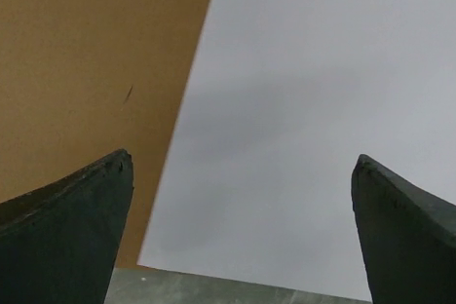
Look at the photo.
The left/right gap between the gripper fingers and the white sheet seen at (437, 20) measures 139 mm right.
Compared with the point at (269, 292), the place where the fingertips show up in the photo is higher.
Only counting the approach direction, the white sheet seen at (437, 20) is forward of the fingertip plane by 173 mm.
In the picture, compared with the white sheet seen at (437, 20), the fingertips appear lower.
